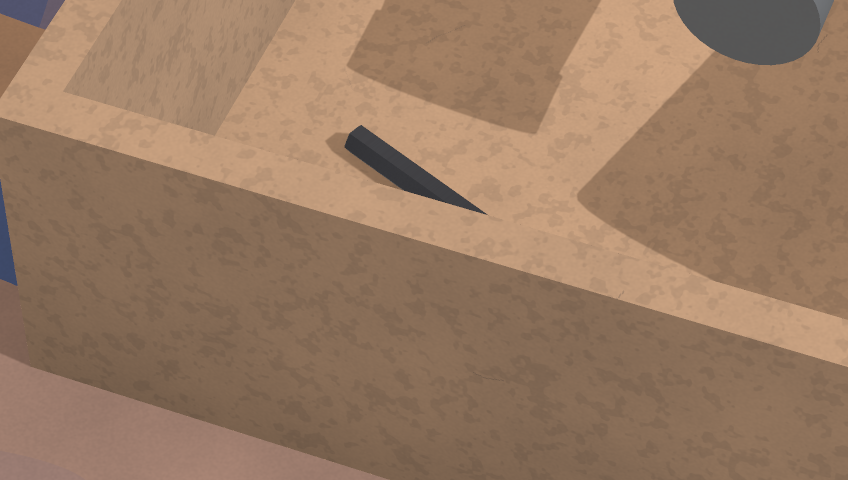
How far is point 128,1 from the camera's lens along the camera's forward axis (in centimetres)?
61.9

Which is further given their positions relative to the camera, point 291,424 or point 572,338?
point 291,424

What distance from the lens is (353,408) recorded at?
621 millimetres

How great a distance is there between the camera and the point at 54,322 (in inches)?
25.13

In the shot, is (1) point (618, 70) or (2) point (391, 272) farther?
(1) point (618, 70)

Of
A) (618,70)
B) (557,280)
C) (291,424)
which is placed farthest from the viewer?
(618,70)

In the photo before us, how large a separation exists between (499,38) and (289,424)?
119 millimetres

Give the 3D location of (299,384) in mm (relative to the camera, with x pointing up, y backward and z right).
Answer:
(-28, -622, -24)

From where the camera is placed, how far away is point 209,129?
2.250 feet

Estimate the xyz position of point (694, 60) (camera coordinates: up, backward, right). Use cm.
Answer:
(3.9, -70.4, 5.9)

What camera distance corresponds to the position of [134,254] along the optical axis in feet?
2.005

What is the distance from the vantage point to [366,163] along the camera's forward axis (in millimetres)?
682

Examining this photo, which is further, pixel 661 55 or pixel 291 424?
pixel 661 55

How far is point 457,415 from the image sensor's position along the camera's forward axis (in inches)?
23.99

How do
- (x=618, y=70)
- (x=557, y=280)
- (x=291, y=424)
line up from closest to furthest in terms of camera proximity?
(x=557, y=280)
(x=291, y=424)
(x=618, y=70)

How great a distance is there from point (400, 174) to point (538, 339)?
3.99 inches

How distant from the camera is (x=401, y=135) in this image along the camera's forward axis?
0.690 meters

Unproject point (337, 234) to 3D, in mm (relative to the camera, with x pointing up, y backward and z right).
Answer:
(1, -583, -16)

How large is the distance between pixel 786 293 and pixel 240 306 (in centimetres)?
12.0

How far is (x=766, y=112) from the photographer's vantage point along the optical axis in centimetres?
69.3

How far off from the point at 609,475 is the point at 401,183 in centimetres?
9.9

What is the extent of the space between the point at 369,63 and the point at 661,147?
68mm

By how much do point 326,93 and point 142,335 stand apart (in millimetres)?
91
